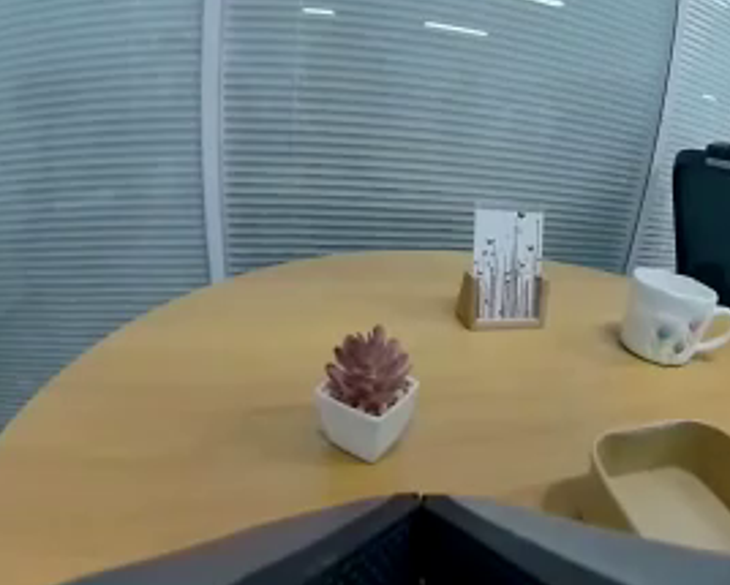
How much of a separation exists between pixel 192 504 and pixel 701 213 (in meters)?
1.069

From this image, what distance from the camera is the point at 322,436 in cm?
27.1

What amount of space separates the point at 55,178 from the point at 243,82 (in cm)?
45.0

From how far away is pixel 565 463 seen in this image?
0.812 ft

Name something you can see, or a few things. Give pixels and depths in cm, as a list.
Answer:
- container (709, 491): 19.1 cm

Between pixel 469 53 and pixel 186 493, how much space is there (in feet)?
2.859

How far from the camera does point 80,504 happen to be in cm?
19.9

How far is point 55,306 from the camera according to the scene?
34.31 inches

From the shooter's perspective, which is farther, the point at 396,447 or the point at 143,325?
the point at 143,325

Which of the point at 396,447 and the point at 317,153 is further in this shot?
the point at 317,153

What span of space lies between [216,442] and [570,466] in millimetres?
238

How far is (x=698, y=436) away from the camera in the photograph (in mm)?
203

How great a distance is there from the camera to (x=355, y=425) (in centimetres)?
23.8

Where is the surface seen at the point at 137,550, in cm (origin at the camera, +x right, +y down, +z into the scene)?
(-11.9, 13.0, 17.9)

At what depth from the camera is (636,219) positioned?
94.3cm

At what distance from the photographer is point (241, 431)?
0.271 metres

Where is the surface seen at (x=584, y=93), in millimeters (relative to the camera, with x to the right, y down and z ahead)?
(490, -460, 805)

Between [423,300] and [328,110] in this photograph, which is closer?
[423,300]
